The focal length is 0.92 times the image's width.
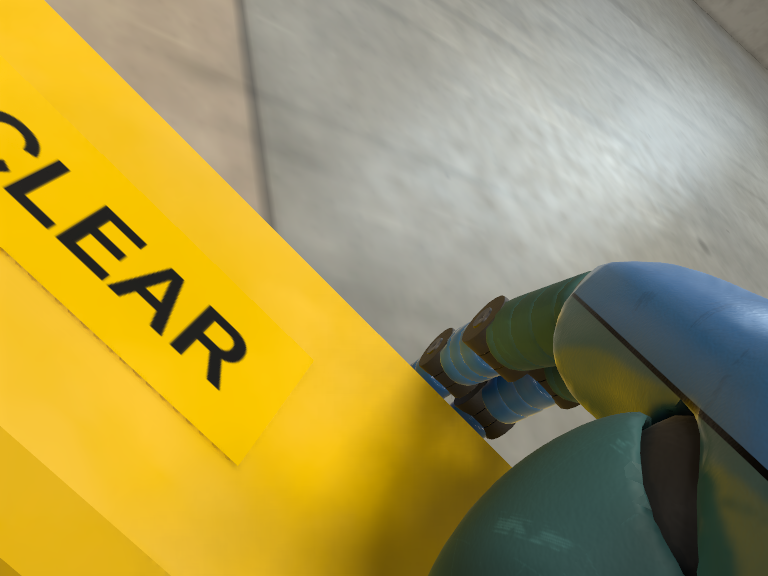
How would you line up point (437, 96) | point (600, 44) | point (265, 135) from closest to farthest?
point (265, 135) < point (437, 96) < point (600, 44)

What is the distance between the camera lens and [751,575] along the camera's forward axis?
2.49 inches

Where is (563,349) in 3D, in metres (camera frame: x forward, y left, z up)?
(0.119, -0.030, -0.010)

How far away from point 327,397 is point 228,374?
0.084 ft

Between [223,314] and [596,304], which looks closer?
[596,304]

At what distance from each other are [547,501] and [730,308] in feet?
0.120

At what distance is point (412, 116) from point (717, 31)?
346.5cm

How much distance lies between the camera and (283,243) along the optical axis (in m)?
0.180

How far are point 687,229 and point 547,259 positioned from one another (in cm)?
72.5

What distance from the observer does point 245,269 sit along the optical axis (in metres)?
0.166

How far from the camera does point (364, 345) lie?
180 mm

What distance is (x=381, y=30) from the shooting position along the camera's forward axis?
1162mm

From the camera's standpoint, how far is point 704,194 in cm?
194.3

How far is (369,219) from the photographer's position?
869 mm

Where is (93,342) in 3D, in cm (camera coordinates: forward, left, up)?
(13.1, 5.3, -1.0)

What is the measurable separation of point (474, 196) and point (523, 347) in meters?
0.937

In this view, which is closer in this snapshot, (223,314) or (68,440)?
(68,440)

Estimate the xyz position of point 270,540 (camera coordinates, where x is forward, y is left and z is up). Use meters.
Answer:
(0.134, 0.021, -0.047)

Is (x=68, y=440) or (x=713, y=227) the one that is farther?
(x=713, y=227)

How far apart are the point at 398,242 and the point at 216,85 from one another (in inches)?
11.07

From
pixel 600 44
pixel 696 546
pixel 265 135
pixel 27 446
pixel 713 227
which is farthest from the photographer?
pixel 600 44

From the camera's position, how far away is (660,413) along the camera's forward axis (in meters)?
0.091

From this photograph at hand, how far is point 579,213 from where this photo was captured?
1306 mm
